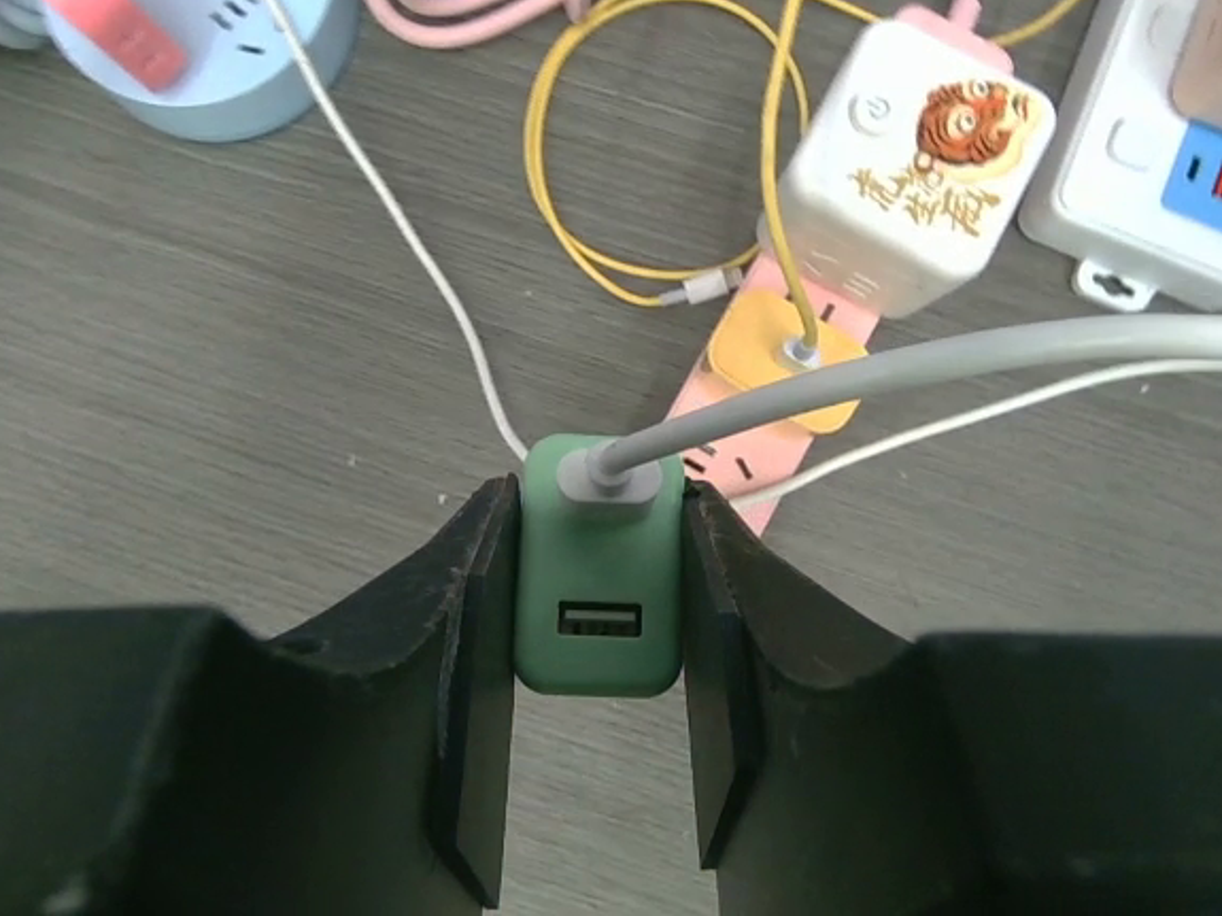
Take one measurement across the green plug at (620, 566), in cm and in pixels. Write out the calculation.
Real size ≈ 2.4 cm
Opposite edges: (518, 564), (678, 568)
Size in pixels = √((678 − 518)² + (568 − 564)²) = 160 px
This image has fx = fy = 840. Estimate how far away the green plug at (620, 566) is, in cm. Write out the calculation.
Distance = focal length × real size / size in pixels = 840 × 2.4 / 160 = 12.6 cm
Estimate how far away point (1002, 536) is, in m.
0.285
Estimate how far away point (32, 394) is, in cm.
29.4
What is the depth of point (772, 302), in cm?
22.3
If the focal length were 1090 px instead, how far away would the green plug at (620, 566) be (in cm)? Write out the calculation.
Distance = focal length × real size / size in pixels = 1090 × 2.4 / 160 = 16.4 cm
